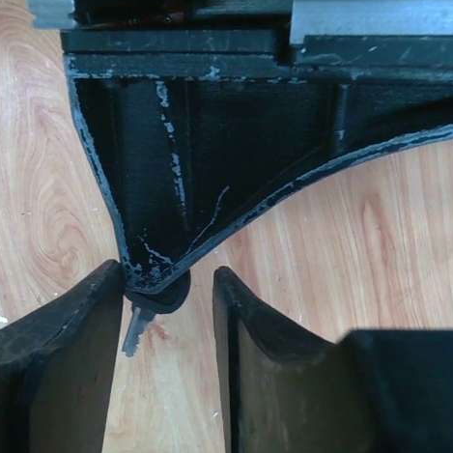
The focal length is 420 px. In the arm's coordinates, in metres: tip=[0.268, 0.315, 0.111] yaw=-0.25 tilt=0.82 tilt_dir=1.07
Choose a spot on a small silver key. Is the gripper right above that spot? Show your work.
Small silver key: pixel (143, 315)
Spot straight below the gripper: (166, 270)
Offset right in the picture ≈ -0.007 m
Offset up in the picture ≈ -0.019 m
Picture right, in the arm's axes = (cos(yaw), sin(yaw)) = (cos(-0.25), sin(-0.25)) = (0.969, -0.247)
Picture up, in the arm's axes = (-sin(yaw), cos(yaw)) = (0.247, 0.969)
Move = offset right × picture right + offset up × picture up = -0.007 × (0.969, -0.247) + (-0.019) × (0.247, 0.969) = (-0.011, -0.017) m
Target = tip + move = (0.268, 0.315) + (-0.011, -0.017) = (0.257, 0.298) m
Distance to move = √((-0.011)² + (-0.017)²) = 0.02025 m
Lined up (within 0.02 m)? 0.02025 ≥ 0.02, so no
